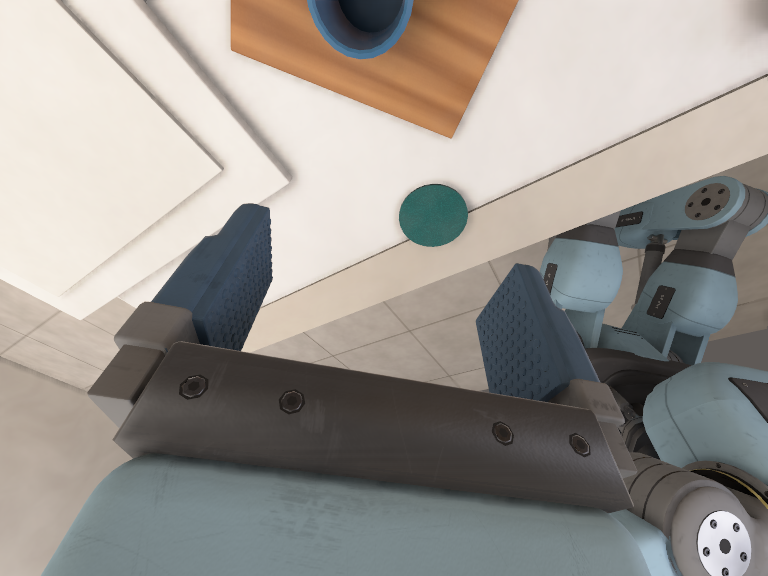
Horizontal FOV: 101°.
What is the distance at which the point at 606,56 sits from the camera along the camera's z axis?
325 millimetres

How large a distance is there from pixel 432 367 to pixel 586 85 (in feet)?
6.638

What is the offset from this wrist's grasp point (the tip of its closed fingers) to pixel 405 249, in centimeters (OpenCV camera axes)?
(3.3, -5.5, 37.7)

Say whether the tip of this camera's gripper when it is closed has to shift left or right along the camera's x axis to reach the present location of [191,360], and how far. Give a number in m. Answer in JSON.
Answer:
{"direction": "left", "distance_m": 0.039}

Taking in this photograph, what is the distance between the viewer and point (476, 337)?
6.359 feet

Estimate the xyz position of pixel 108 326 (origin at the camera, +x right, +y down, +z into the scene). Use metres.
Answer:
(-1.817, 0.254, 2.074)

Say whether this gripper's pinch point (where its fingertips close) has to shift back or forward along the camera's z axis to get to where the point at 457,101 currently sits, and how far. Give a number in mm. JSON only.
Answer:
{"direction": "forward", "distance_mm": 223}

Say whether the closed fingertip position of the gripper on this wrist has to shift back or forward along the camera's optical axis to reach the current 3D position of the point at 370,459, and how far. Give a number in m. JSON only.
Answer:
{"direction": "back", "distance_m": 0.075}

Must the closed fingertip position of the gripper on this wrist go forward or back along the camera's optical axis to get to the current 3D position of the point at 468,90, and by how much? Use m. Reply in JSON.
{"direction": "forward", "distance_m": 0.215}

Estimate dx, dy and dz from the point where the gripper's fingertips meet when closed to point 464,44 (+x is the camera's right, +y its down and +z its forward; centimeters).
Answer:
(8.0, -23.9, 18.7)

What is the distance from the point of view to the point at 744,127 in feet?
1.177

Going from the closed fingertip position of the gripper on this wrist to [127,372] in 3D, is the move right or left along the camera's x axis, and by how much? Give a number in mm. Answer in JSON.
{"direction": "left", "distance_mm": 53}

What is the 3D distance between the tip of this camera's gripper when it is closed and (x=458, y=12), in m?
0.316

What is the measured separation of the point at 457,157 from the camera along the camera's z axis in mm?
405

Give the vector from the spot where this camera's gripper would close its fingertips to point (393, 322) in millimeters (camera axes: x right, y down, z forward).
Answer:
(55, 213, 1749)

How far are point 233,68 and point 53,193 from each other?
0.335 meters

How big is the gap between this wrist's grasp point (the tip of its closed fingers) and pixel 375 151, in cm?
32.3

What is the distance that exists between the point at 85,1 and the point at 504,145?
45.7cm

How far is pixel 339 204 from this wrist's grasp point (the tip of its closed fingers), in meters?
0.358

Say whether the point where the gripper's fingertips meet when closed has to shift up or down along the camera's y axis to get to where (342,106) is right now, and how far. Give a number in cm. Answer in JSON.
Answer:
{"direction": "up", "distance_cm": 20.7}
